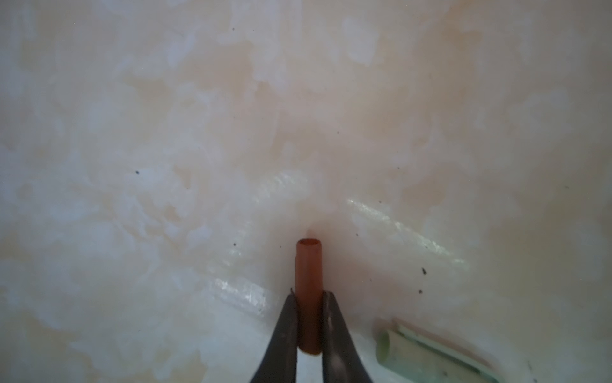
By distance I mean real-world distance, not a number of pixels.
Quick check: how far is point x=375, y=215 from point x=343, y=293? Roughly is fine. Use a full sentence.
The segment joining point x=375, y=215 and point x=343, y=293 has a length of 4 centimeters.
Quick check: how far is point x=445, y=361 from point x=150, y=58? Roughly is fine. Use a full sentence.
The segment joining point x=445, y=361 and point x=150, y=58 has a length of 18 centimeters.
Quick check: how far is point x=292, y=25 from point x=114, y=165? Roughly is fine. Use a full sentence.
The segment joining point x=292, y=25 and point x=114, y=165 has a length of 11 centimeters.
Estimate how far from the lens point x=150, y=58 is. Roughly is fine. Use a full sentence.
Point x=150, y=58 appears at a camera distance of 10 centimeters.
I want to know how far point x=445, y=361 is from the camera. Roughly is fine. Use a full sentence.
The image puts point x=445, y=361 at a depth of 9 centimeters.
Quick one: depth of point x=343, y=293? Roughly is fine. Use a full sentence.
In this image, the depth of point x=343, y=293 is roughly 10 centimeters.
Let me know the depth of point x=496, y=103. Roughly is fine. Use a full sentence.
The image puts point x=496, y=103 at a depth of 9 centimeters.
